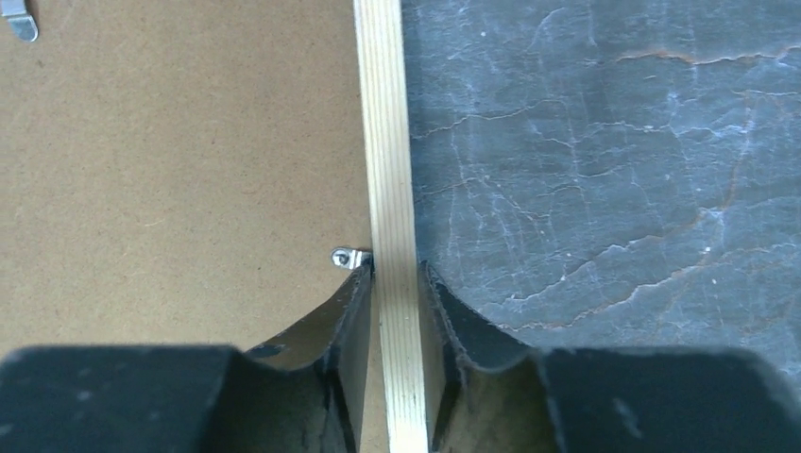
Between the small metal clip at column 21, row 28 and the wood strip at column 379, row 27, which lies closer to the gripper fingers?
The wood strip.
